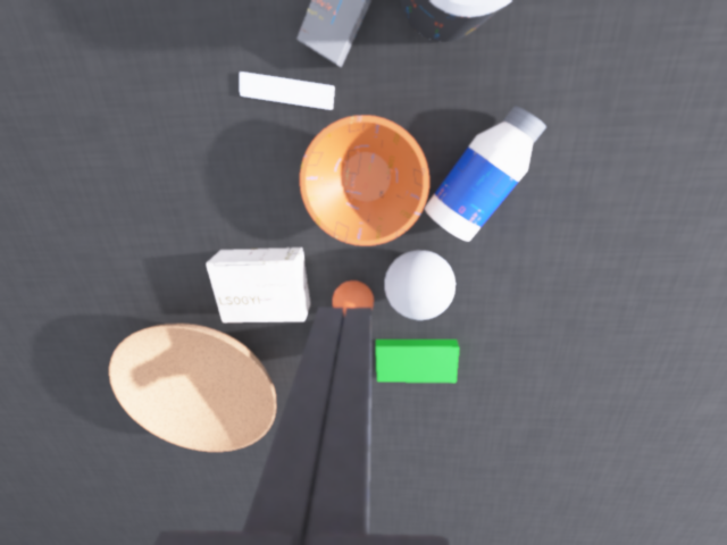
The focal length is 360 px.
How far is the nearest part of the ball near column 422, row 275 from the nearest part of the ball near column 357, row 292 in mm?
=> 18
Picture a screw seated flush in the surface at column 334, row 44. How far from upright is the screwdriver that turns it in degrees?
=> 0
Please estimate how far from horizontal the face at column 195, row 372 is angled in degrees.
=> 0
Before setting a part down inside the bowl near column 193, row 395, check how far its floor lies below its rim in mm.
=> 49
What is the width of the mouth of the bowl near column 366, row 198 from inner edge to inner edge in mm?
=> 99
